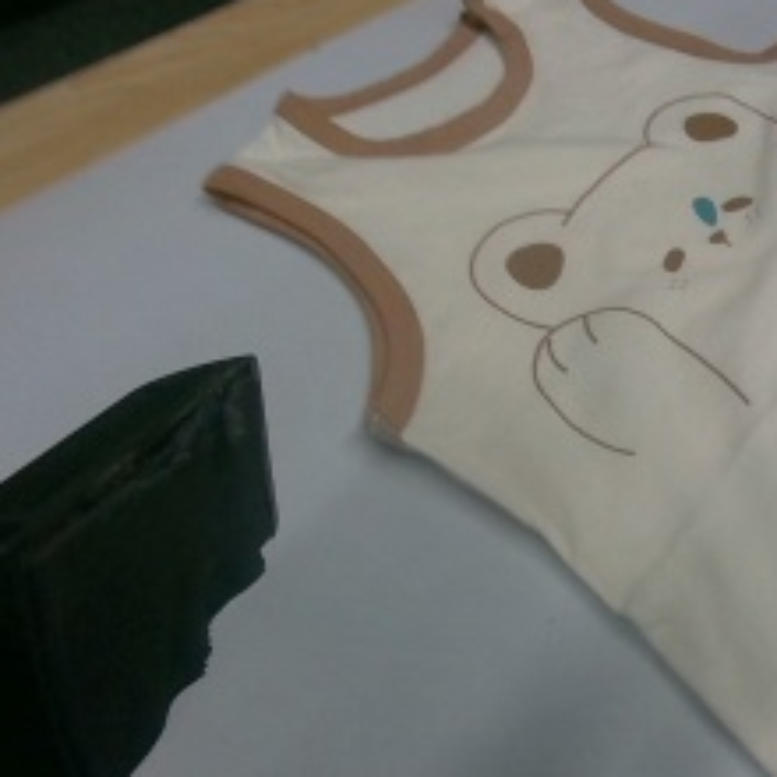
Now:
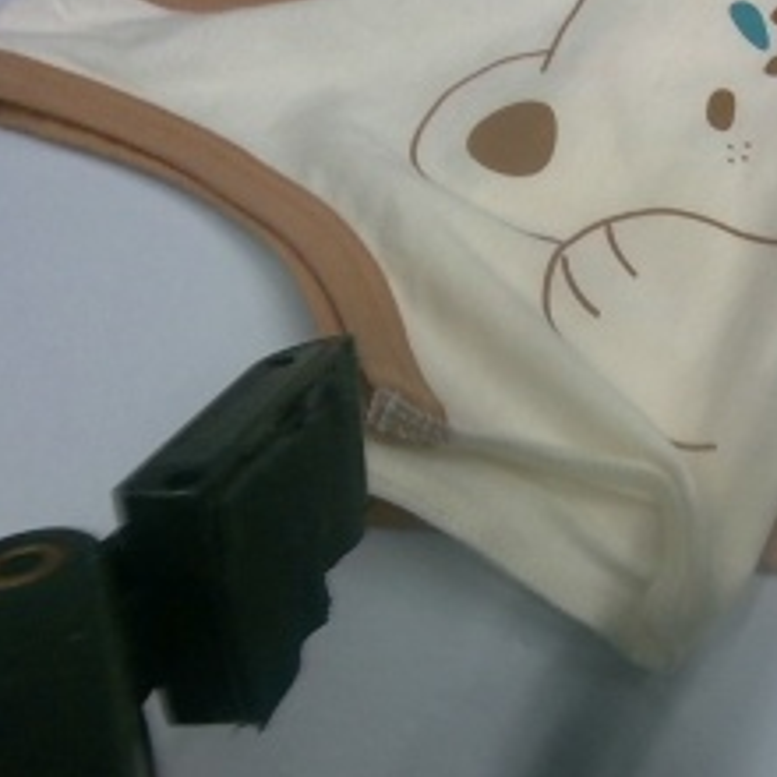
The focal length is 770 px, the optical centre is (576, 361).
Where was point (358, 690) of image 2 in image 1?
out of view
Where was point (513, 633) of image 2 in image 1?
out of view
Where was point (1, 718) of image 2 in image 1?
on the gripper
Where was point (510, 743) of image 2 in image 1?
out of view
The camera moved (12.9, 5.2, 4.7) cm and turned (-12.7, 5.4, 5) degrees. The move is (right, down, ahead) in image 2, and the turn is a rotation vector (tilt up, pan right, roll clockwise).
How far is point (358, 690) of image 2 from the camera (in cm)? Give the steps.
Same point in image 1: out of view, so can't triangulate
Depth by eye: about 13.5 cm
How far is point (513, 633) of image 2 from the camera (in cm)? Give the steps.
Same point in image 1: out of view, so can't triangulate
Depth by eye: about 14.1 cm
